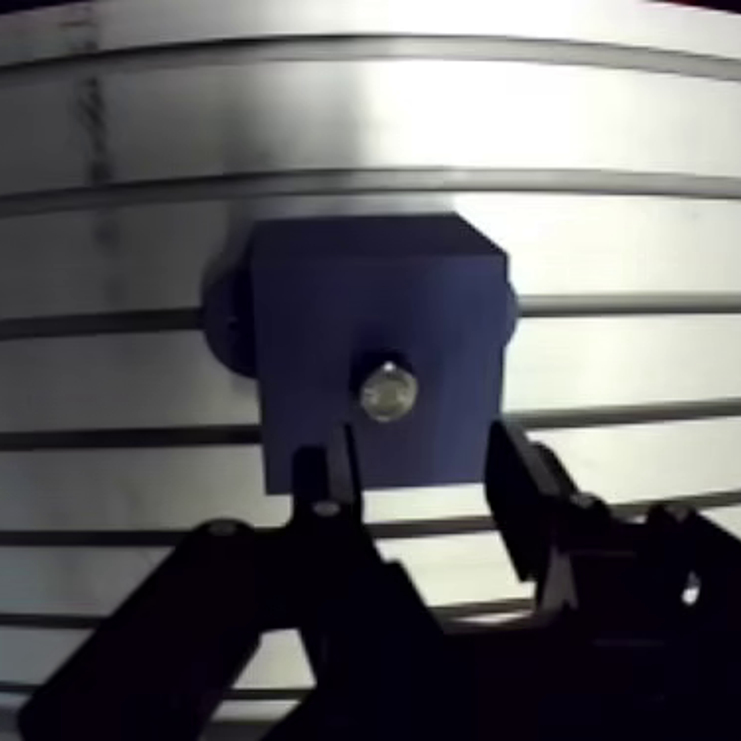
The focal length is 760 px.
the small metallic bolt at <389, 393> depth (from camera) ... 21.4 centimetres
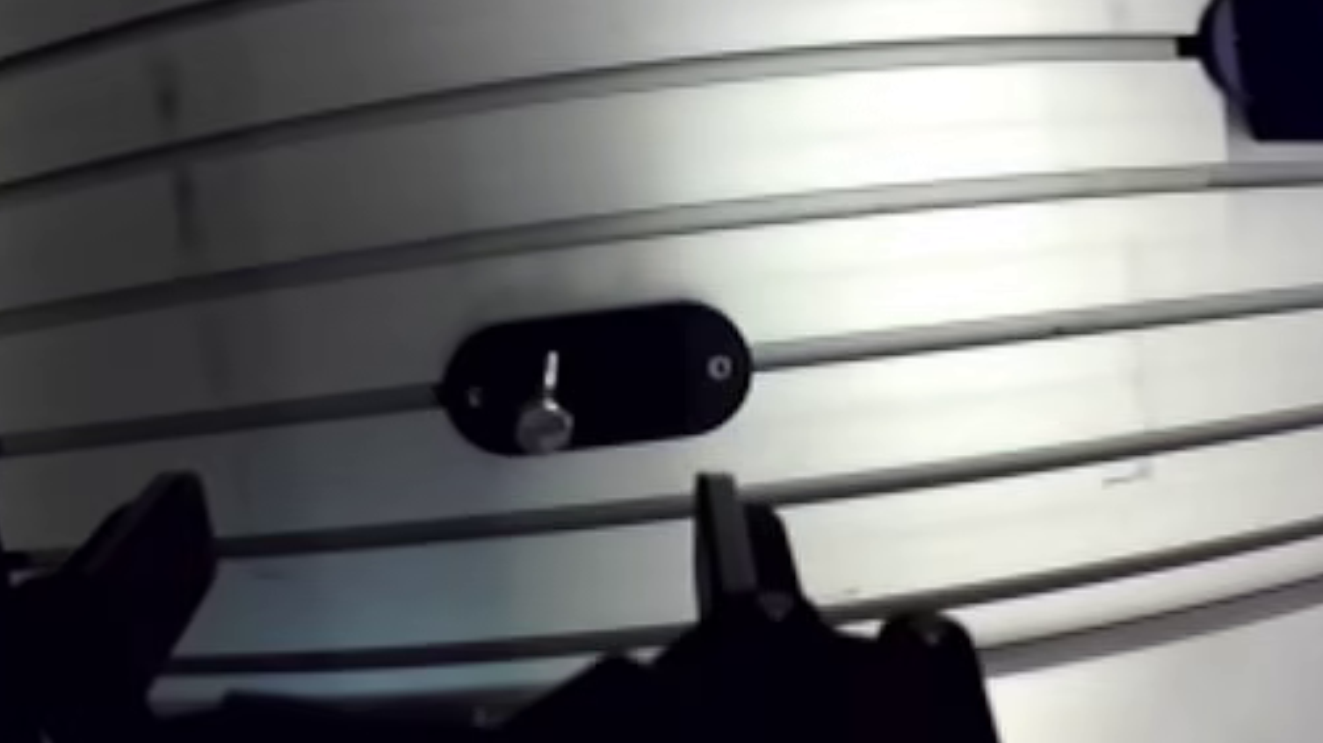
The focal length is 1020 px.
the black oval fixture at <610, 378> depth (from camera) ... 33.1 centimetres
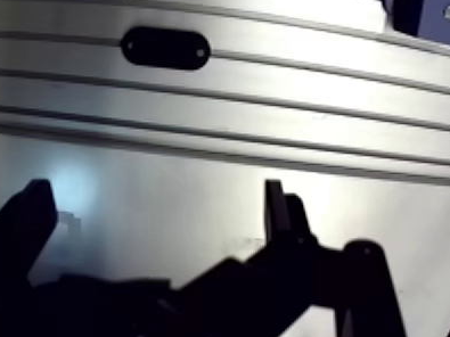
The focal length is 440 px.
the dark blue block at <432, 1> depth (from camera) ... 41.9 centimetres
